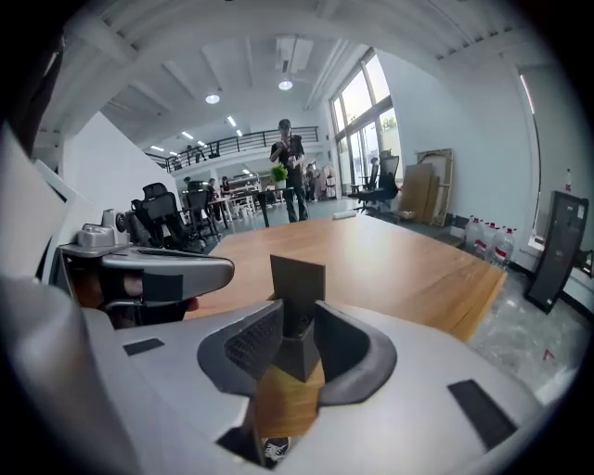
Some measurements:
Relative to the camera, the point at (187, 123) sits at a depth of 4.1 metres.
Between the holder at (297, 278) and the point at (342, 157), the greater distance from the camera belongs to the point at (342, 157).
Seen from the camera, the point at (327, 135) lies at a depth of 4.7 metres.
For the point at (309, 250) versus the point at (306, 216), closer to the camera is the point at (309, 250).
